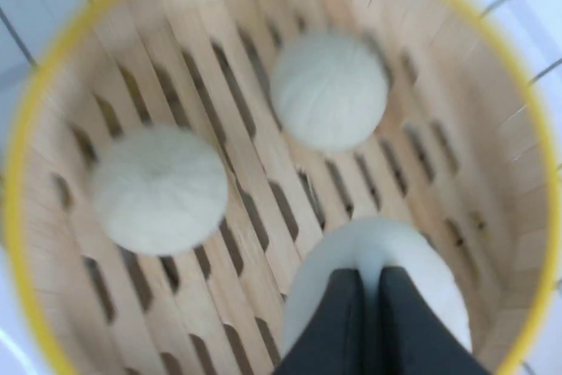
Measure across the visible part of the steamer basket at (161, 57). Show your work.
Physical size ≈ 22.3 cm
Edges: (8, 159), (553, 155)
Size in pixels = √((553 - 8)² + (159 - 155)²) = 545 px
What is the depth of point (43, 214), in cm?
22.0
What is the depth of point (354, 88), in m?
0.236
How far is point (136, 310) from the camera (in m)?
0.231
